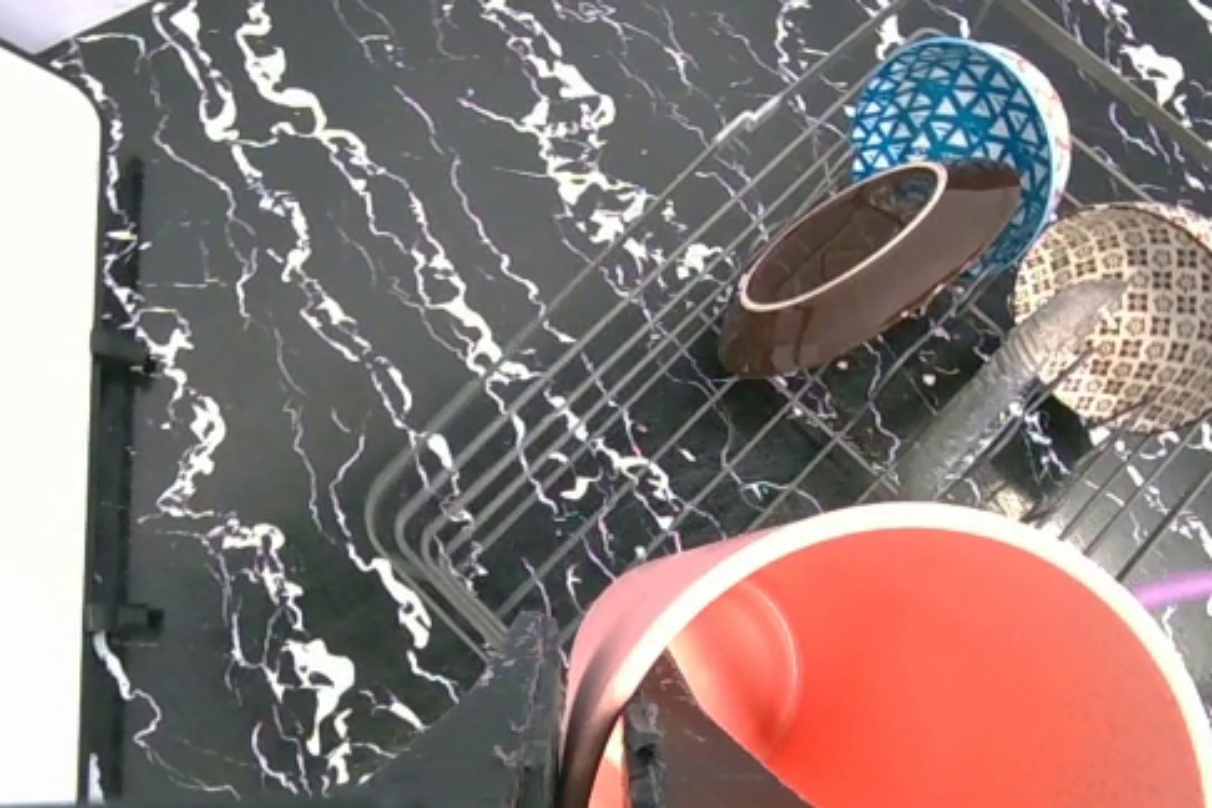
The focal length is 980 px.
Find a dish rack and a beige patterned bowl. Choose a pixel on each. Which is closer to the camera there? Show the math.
Dish rack: pixel (604, 450), depth ≈ 52.7 cm
Beige patterned bowl: pixel (1170, 350), depth ≈ 46.7 cm
Comparison: 46.7 < 52.7
Closer to the camera: beige patterned bowl
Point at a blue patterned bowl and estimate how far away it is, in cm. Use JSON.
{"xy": [948, 101], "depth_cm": 46.0}
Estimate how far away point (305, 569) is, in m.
0.508
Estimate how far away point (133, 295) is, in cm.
54.0
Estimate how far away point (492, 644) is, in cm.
50.1
